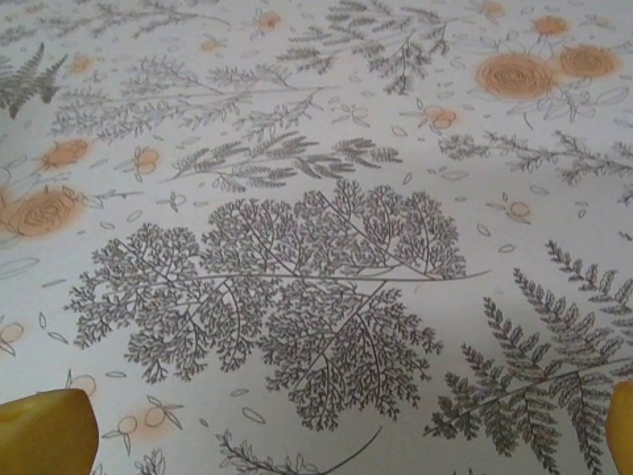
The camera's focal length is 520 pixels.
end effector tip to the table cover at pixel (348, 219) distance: 5.1 in
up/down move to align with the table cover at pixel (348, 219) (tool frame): down by 0.9 in
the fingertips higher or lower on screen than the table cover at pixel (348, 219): lower
